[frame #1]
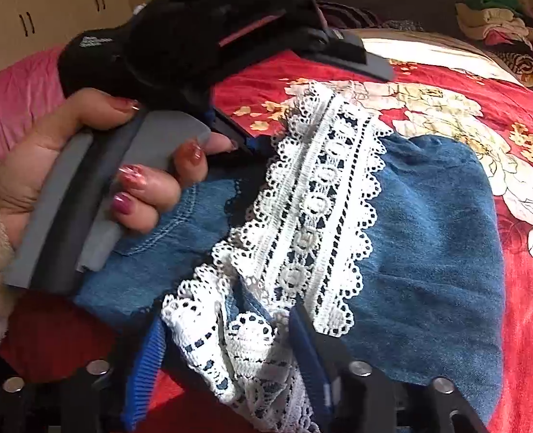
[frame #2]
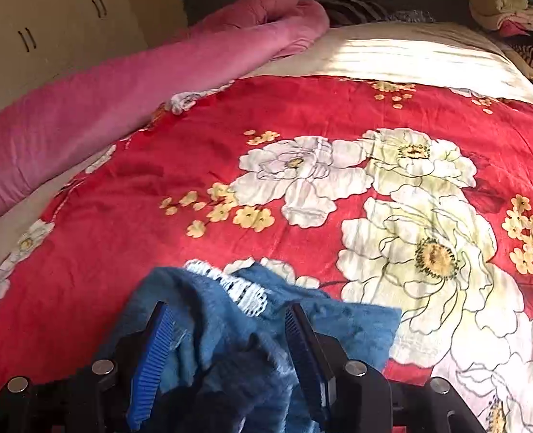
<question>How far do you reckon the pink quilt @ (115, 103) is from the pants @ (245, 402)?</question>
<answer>That's roughly 69.0 centimetres.</answer>
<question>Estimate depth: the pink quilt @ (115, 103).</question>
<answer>59.5 centimetres or so.</answer>
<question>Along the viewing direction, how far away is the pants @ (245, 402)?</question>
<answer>10.8 centimetres from the camera.</answer>
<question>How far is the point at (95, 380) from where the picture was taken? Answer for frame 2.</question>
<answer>Roughly 5.8 centimetres from the viewpoint.</answer>
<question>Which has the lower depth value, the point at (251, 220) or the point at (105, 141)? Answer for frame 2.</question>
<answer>I'd say the point at (251, 220).</answer>
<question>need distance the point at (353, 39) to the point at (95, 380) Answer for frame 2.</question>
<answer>roughly 119.8 centimetres</answer>
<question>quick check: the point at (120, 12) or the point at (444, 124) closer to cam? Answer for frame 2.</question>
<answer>The point at (444, 124) is nearer the lens.</answer>
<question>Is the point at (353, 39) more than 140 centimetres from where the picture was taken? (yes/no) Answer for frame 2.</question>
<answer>No.</answer>
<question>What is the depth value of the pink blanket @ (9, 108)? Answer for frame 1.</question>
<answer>44.5 centimetres from the camera.</answer>
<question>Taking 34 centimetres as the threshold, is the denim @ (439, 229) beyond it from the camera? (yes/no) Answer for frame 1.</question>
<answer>No.</answer>
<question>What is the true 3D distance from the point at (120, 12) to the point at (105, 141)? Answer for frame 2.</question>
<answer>Just about 253.0 centimetres.</answer>
